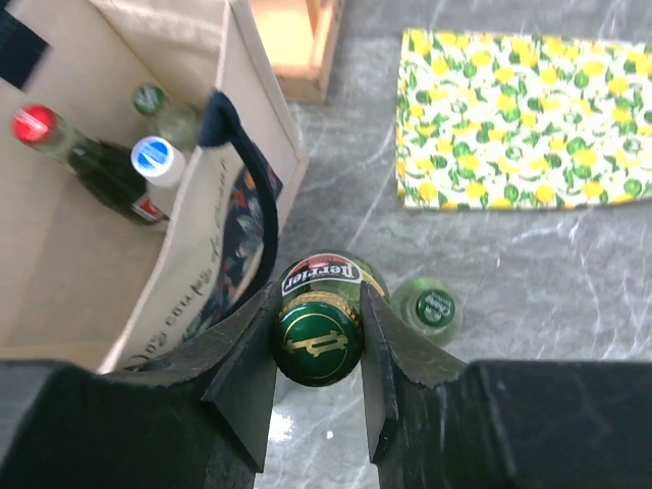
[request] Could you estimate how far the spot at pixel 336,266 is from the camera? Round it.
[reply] Looking through the camera, the spot at pixel 336,266 is about 16cm away.
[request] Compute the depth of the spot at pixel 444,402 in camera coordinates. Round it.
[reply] The spot at pixel 444,402 has a depth from the camera of 5cm.
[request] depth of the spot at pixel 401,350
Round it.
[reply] The estimated depth of the spot at pixel 401,350 from the camera is 8cm.
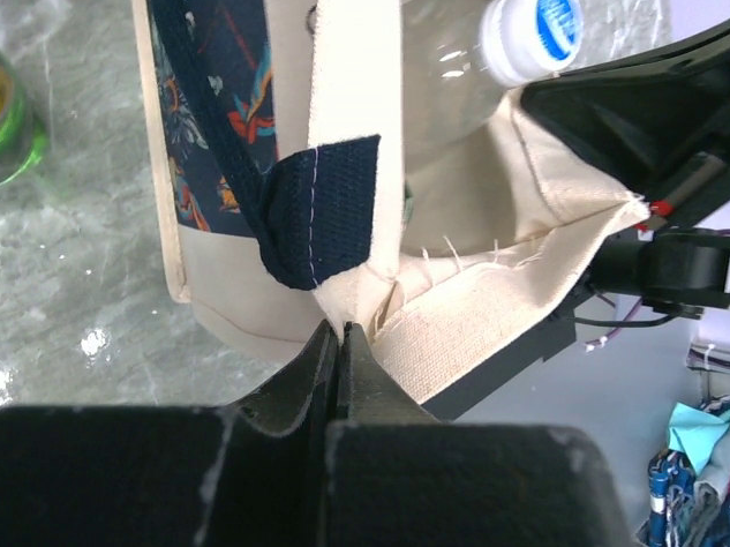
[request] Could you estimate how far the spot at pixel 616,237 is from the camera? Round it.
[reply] Looking through the camera, the spot at pixel 616,237 is about 54cm away.
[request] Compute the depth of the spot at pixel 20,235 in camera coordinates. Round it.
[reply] The spot at pixel 20,235 has a depth from the camera of 24cm.
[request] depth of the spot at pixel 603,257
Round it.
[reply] The estimated depth of the spot at pixel 603,257 from the camera is 51cm.
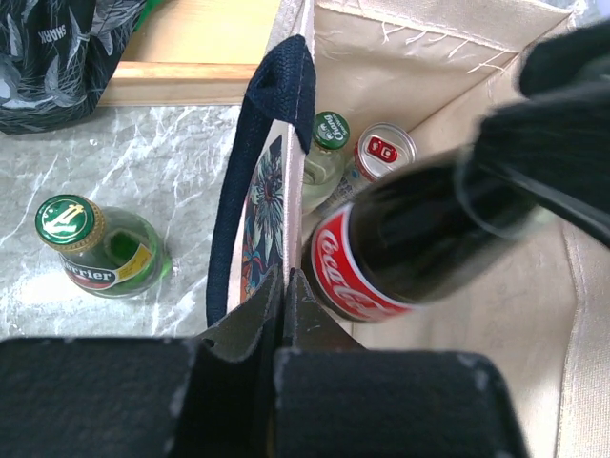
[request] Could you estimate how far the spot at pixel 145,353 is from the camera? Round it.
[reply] Looking through the camera, the spot at pixel 145,353 is about 3cm away.
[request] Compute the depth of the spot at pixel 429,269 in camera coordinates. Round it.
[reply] The spot at pixel 429,269 has a depth from the camera of 13cm.
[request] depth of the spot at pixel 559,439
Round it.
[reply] The estimated depth of the spot at pixel 559,439 from the camera is 19cm.
